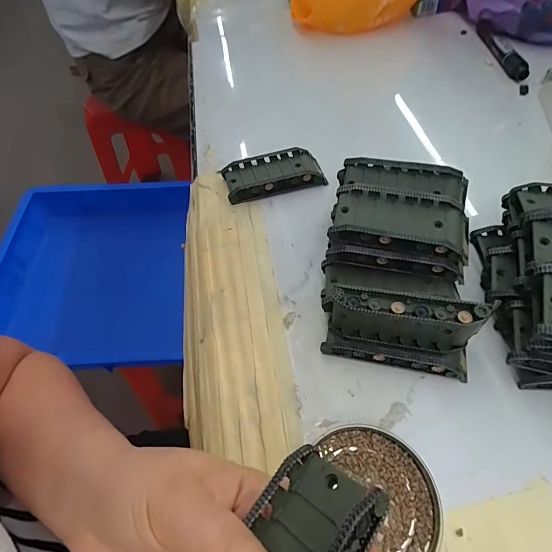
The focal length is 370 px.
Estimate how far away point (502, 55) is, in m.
0.477
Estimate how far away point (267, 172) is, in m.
0.351
